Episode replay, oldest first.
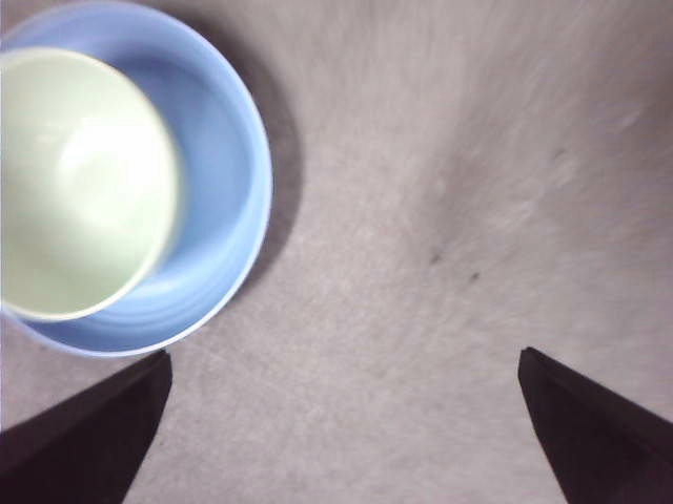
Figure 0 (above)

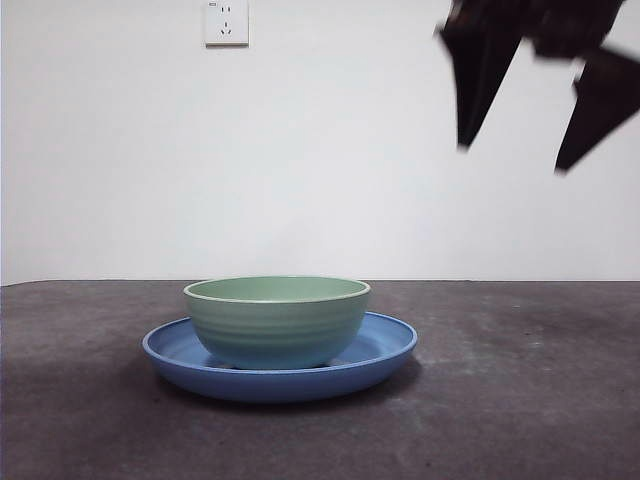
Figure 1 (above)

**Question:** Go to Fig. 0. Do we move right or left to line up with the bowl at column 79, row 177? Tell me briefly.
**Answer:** Left!

